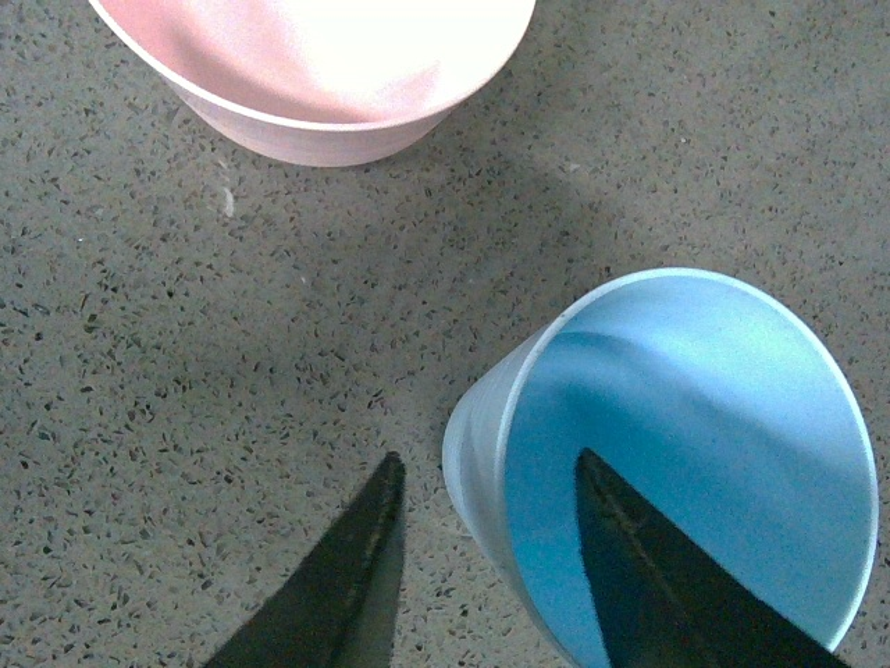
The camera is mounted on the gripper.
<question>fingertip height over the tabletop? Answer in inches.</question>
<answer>2.5</answer>
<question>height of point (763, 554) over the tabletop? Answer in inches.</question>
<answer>2.4</answer>
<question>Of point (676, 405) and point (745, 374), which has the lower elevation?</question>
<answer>point (676, 405)</answer>
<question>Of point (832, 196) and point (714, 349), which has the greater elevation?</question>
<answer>point (714, 349)</answer>
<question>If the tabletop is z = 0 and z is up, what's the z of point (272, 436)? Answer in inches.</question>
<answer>0.0</answer>
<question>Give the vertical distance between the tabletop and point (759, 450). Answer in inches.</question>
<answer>2.4</answer>
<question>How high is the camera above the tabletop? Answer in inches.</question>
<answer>6.4</answer>
